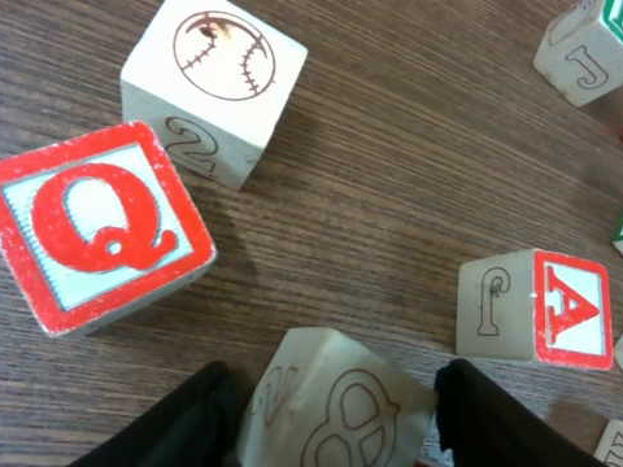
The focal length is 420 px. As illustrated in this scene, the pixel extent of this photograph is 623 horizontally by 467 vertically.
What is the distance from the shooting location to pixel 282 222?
0.119 meters

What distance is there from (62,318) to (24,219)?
0.017 meters

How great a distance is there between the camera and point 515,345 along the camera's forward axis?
0.106 metres

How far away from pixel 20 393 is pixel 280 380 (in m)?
0.054

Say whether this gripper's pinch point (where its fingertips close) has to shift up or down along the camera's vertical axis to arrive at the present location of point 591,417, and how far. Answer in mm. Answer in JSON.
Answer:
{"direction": "down", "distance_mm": 32}

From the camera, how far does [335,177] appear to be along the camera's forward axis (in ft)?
0.421

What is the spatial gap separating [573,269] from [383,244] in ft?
0.176

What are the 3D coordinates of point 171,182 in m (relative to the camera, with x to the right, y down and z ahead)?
(-0.026, -0.010, 0.080)

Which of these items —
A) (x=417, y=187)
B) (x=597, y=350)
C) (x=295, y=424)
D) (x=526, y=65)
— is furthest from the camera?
(x=526, y=65)

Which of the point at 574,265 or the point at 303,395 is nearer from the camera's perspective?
the point at 303,395

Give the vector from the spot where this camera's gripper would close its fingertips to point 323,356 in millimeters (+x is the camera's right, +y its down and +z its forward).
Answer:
(-3, -9, -10)

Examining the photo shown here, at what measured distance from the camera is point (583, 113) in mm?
179

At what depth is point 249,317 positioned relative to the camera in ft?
0.361

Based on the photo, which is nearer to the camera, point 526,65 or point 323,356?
point 323,356

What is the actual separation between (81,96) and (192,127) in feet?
0.127

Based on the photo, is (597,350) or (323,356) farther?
(597,350)

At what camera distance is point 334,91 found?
0.135 meters

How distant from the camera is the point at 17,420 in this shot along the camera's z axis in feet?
0.293

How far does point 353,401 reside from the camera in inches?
3.31

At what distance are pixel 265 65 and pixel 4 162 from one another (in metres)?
0.052

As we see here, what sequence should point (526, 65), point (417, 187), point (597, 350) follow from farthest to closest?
1. point (526, 65)
2. point (417, 187)
3. point (597, 350)

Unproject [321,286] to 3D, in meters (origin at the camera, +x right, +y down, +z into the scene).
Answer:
(0.003, 0.015, 0.119)

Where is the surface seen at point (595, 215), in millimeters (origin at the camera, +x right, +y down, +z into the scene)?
(119, -7, 167)

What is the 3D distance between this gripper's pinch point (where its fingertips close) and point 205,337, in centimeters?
3.4

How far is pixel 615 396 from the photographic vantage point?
5.87 inches

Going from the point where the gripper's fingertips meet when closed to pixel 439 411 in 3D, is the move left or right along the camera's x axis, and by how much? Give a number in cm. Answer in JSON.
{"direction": "right", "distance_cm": 2.5}
